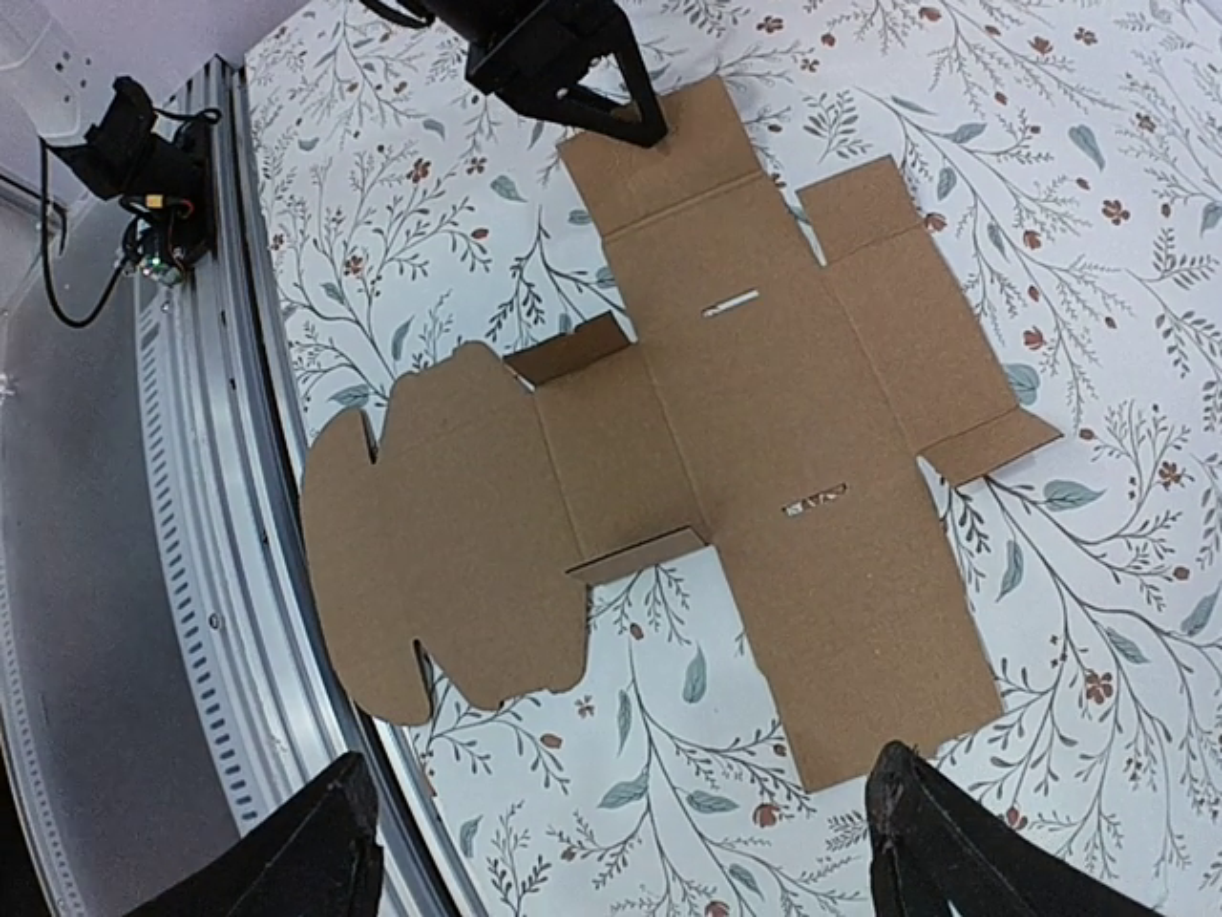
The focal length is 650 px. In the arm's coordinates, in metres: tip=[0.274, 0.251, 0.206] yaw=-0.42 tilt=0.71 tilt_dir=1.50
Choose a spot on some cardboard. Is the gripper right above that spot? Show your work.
Cardboard: at (778, 400)
Spot straight below the gripper: (745, 664)
Gap right in the picture ≈ 0.022 m
Gap up in the picture ≈ 0.120 m
Picture right, in the arm's axes = (cos(yaw), sin(yaw)) = (cos(-0.42), sin(-0.42)) = (0.913, -0.408)
Picture up, in the arm's axes = (-sin(yaw), cos(yaw)) = (0.408, 0.913)
Move = gap right · picture right + gap up · picture up = 0.022 · (0.913, -0.408) + 0.120 · (0.408, 0.913) = (0.069, 0.101) m
Goal = tip + move = (0.274, 0.251) + (0.069, 0.101) = (0.343, 0.352) m
Length of the move = √(0.069² + 0.101²) = 0.122 m
Lined up (within 0.02 m)? 0.122 ≥ 0.02, so no
